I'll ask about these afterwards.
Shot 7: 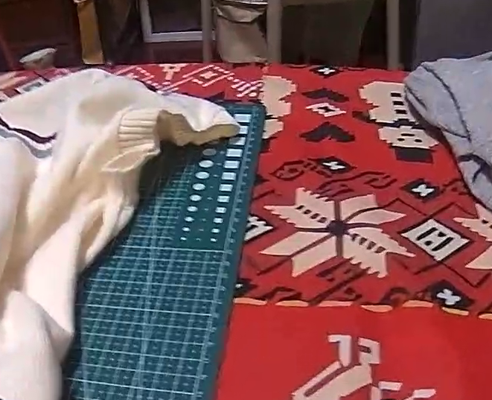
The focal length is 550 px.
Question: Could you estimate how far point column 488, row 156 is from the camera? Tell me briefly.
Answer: 0.374 m or so.

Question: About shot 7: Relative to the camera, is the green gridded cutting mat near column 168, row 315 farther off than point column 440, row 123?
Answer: No

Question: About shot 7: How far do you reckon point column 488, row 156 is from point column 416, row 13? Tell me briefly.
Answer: Roughly 1.346 m.

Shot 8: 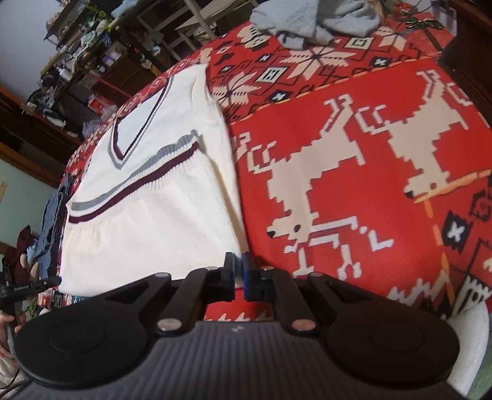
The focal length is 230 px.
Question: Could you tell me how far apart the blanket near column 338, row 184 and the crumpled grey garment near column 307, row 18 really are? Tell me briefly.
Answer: Looks like 0.233 m.

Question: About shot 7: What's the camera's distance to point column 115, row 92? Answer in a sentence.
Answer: I'd estimate 0.405 m.

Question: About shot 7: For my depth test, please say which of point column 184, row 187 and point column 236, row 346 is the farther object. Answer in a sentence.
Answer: Point column 184, row 187 is farther.

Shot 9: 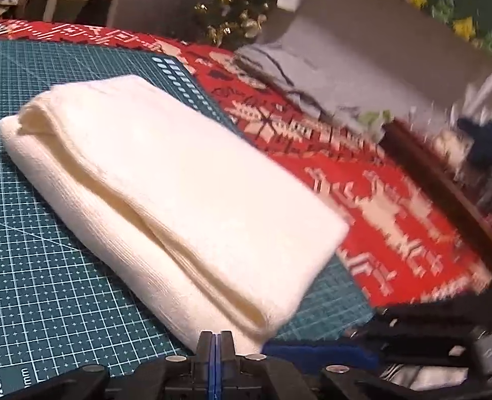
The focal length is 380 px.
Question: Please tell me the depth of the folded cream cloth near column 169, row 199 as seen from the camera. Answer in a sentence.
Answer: It's 0.193 m away.

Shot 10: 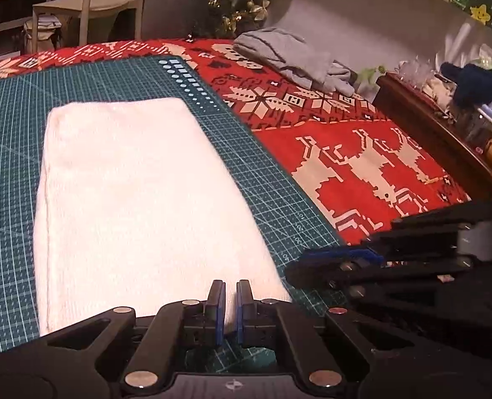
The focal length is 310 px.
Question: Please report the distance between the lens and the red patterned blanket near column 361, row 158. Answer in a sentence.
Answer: I'd say 0.380 m.

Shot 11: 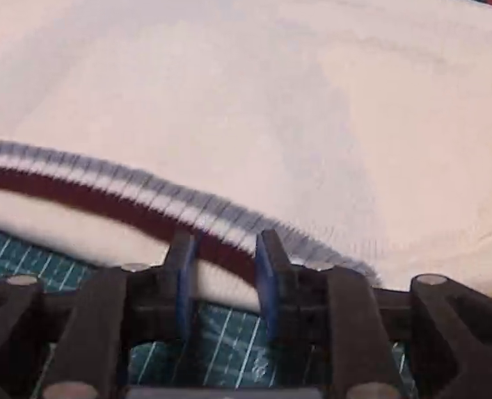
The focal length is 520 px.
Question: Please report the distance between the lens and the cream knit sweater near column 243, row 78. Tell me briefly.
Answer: 0.219 m from the camera.

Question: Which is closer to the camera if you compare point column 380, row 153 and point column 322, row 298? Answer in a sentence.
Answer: That's point column 322, row 298.

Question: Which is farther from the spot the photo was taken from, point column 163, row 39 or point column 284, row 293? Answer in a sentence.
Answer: That's point column 163, row 39.

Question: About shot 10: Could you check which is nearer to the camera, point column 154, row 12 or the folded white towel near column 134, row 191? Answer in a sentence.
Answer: The folded white towel near column 134, row 191 sits closer.

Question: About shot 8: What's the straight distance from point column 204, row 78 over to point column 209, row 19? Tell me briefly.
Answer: Roughly 0.789 m in a straight line.

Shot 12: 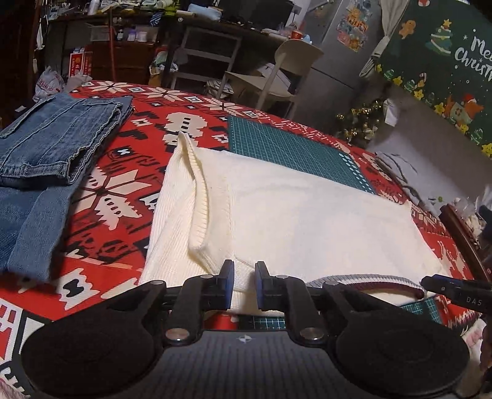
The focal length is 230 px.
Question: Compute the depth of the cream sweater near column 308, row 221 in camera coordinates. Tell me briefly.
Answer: 0.237 m or so.

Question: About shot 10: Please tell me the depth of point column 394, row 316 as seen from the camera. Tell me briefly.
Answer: Estimated at 0.113 m.

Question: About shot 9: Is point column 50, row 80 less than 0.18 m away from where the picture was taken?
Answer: No

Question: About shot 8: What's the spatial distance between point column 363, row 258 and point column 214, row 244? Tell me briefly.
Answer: About 0.115 m, straight-line.

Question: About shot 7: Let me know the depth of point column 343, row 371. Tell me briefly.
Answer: 0.260 m from the camera.

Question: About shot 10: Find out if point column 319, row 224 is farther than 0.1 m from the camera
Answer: Yes

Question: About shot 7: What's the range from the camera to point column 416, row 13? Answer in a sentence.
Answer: The camera is 1.559 m from point column 416, row 13.

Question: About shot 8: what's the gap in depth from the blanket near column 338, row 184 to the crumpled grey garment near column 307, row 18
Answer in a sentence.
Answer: It's 0.053 m farther away.

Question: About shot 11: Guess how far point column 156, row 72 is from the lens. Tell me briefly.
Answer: 0.222 m, roughly.

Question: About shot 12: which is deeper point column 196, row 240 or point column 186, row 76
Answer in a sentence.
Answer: Point column 186, row 76 is farther.

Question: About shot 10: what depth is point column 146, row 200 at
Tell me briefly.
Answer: 0.187 m.

